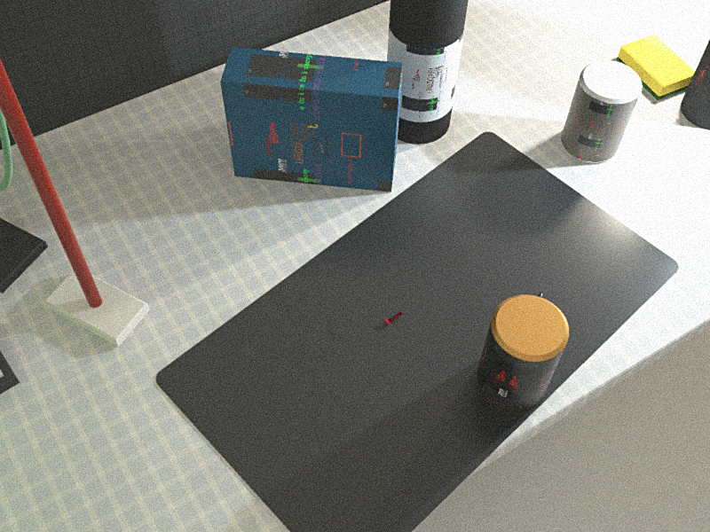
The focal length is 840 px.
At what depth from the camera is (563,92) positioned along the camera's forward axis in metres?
1.142

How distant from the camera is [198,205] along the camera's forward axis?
40.06 inches

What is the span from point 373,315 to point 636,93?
408 millimetres

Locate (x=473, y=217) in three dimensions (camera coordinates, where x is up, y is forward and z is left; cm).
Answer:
(5.8, 101.1, -14.3)

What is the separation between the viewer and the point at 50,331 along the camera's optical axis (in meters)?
0.912

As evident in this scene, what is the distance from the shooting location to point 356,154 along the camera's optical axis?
3.234 ft

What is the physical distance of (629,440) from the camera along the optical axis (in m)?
1.659

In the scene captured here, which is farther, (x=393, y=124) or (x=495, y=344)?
(x=393, y=124)

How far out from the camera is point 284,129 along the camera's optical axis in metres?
0.966

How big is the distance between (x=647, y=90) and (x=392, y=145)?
411 mm

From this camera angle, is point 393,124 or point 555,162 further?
point 555,162

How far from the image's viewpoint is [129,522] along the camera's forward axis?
2.599ft

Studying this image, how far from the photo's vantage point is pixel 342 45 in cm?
119.1

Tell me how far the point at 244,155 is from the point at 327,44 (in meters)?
0.273

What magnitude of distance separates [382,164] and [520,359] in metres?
0.322

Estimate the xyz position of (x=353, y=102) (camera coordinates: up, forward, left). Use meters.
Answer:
(0.180, 0.918, 0.001)

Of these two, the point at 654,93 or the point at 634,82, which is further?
the point at 654,93
